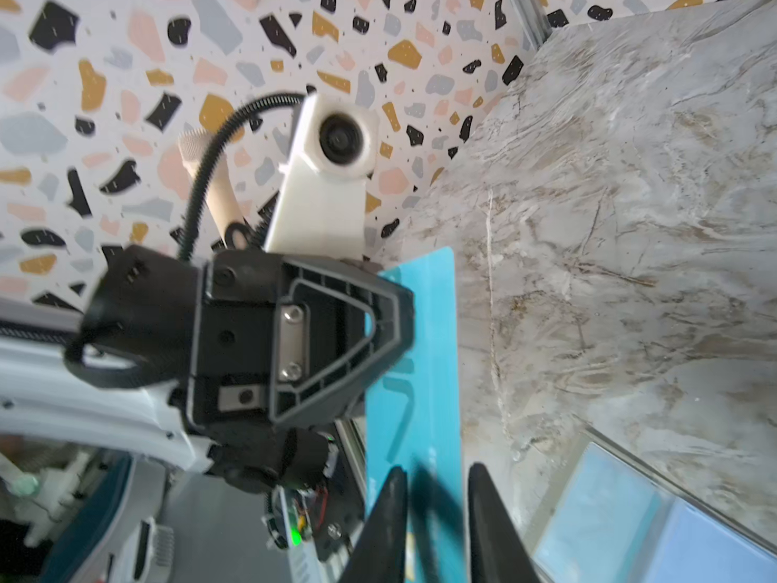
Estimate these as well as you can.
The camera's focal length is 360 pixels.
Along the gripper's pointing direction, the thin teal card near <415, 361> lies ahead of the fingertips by 2 cm.
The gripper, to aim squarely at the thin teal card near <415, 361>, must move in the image up.
